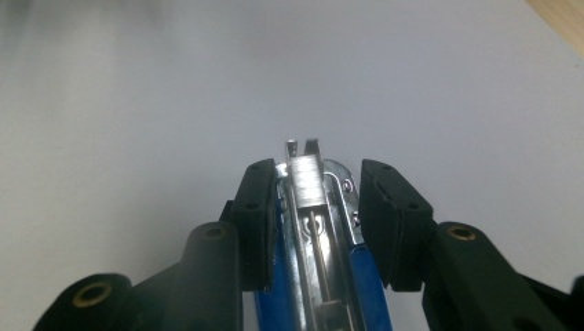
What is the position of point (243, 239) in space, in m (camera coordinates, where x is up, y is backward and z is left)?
(-0.019, -0.075, 0.012)

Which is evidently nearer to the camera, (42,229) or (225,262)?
(225,262)

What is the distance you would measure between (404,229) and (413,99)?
152 mm

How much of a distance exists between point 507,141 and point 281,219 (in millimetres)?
157

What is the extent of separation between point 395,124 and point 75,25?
0.837 feet

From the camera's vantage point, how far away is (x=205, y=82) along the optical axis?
20.5 centimetres

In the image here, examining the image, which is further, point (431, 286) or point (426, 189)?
point (426, 189)

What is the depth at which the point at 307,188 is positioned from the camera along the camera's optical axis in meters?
0.111

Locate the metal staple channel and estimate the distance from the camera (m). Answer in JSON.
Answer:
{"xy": [307, 186], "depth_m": 0.112}

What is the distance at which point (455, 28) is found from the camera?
0.797 feet

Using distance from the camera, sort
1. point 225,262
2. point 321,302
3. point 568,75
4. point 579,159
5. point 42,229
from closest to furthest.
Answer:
point 225,262
point 321,302
point 42,229
point 579,159
point 568,75

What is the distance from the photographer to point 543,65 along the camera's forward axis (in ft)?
0.723

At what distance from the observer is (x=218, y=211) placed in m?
0.156

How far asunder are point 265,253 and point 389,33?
0.222 m

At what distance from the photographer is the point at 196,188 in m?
0.162

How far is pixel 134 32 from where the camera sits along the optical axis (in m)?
0.231

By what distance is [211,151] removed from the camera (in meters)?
0.175

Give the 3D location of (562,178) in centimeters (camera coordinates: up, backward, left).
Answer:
(-0.8, -17.0, -15.5)
